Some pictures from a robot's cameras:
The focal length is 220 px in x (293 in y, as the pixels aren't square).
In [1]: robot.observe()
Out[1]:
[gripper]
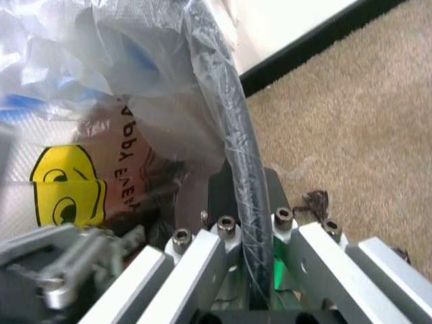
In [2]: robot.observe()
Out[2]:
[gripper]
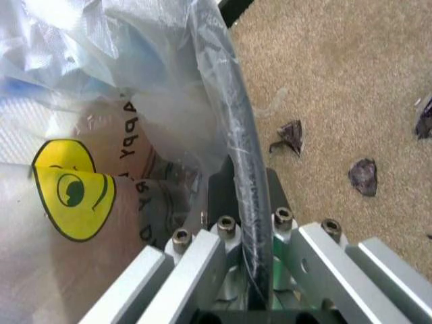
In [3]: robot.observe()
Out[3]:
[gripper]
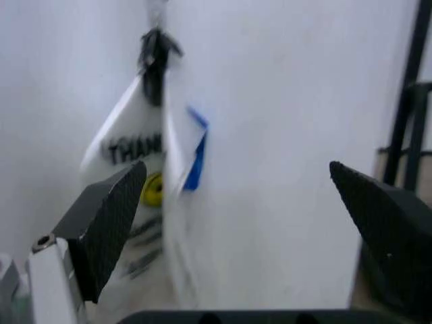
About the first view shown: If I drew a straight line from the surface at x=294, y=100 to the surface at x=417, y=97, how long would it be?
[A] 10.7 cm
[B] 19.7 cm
[B]
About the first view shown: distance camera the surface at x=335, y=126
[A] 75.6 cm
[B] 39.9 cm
[B]
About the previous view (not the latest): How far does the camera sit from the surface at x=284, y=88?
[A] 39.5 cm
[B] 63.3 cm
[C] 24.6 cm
[A]
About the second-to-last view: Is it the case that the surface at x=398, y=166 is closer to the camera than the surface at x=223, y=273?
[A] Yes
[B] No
[B]
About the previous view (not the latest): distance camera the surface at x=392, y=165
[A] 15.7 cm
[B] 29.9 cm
[B]
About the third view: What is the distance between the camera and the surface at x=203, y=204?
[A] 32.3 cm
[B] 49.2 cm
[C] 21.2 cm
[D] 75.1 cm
[B]
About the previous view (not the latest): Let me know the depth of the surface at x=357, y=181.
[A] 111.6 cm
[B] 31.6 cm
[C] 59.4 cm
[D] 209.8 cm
[B]
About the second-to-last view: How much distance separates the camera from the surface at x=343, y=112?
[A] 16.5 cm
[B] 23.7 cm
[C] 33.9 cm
[C]
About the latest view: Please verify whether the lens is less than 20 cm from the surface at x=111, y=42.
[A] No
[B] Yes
[A]
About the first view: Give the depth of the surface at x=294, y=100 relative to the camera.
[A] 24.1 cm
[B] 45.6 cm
[B]
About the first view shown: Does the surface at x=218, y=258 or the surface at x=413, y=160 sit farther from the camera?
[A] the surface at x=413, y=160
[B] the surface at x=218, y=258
[A]
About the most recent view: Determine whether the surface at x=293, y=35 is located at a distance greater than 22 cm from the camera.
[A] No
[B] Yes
[B]
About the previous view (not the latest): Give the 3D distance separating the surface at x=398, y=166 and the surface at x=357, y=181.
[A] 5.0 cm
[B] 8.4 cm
[A]
